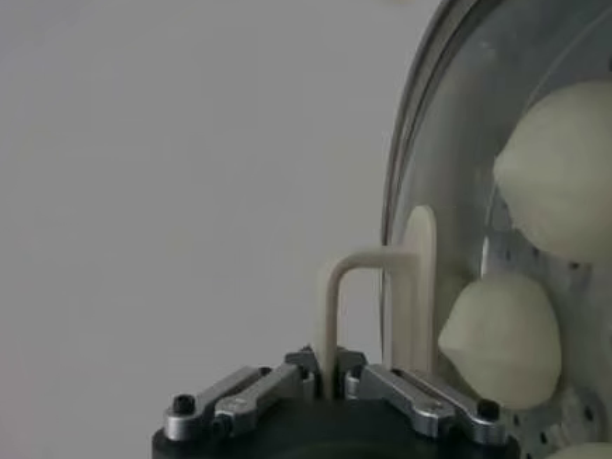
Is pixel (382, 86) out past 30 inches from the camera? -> No
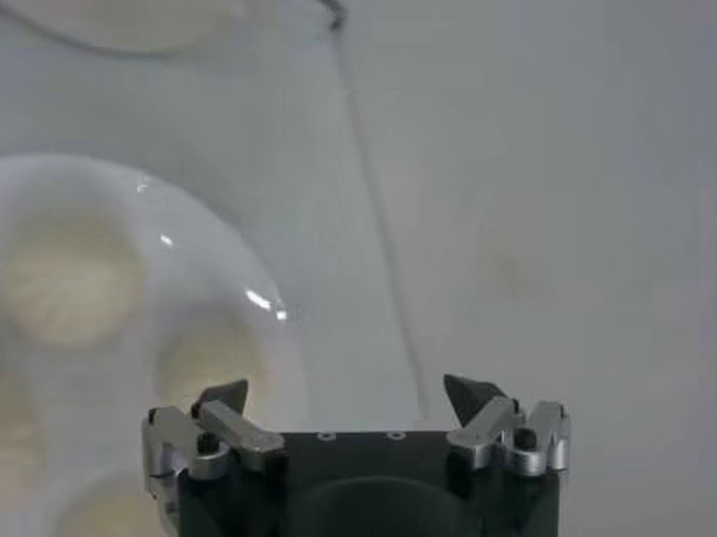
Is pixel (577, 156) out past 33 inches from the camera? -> No
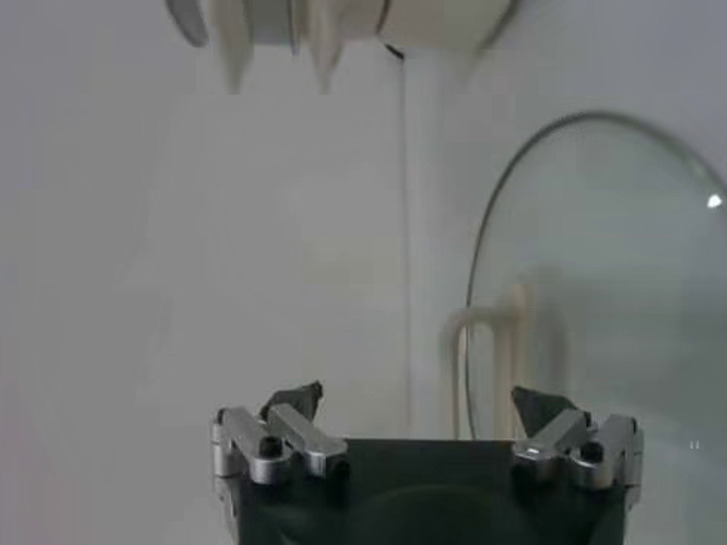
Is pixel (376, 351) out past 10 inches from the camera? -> Yes
